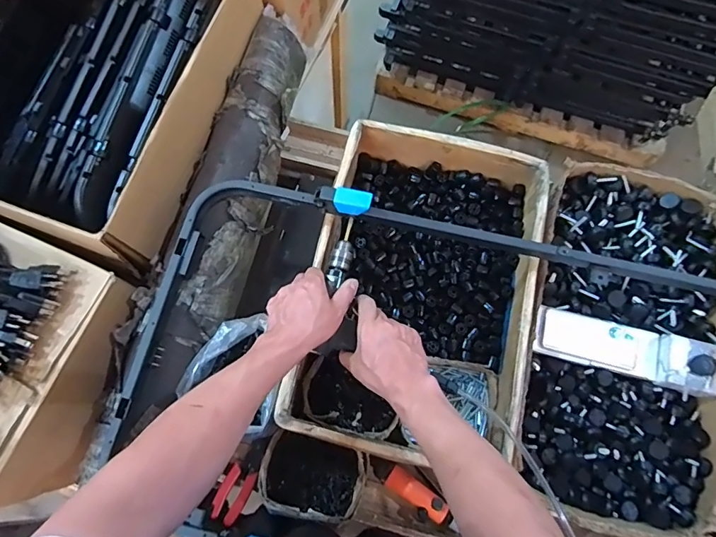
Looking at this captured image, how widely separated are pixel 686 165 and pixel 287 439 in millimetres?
1885

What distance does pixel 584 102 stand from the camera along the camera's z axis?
1664mm

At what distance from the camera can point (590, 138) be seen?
170.2cm

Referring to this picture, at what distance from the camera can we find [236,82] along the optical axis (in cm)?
78.5

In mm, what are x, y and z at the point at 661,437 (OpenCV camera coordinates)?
(501, 278, 742)

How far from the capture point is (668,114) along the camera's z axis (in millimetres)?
1512

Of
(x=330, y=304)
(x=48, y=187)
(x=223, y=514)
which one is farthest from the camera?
(x=223, y=514)

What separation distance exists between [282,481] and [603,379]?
57.8 centimetres

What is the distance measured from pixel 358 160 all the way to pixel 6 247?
1.899ft

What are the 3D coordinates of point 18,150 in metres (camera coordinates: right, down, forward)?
(-0.587, -0.205, 0.778)

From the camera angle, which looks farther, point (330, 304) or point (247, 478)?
point (247, 478)

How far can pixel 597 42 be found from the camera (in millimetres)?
1545

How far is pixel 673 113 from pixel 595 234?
1.021m

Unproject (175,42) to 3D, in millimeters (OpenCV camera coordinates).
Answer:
(-298, -368, 732)

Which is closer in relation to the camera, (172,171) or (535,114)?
(172,171)

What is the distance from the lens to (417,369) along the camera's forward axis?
576mm

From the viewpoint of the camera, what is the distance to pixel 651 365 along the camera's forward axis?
30.32 inches

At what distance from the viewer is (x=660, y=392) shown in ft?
2.537

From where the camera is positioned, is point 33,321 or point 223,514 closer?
point 33,321

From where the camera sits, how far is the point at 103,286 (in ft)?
2.073

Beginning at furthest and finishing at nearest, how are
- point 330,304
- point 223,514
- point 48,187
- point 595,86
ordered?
point 595,86 > point 223,514 > point 48,187 > point 330,304

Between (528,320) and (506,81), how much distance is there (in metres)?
1.235

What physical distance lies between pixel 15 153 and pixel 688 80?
1.832 meters
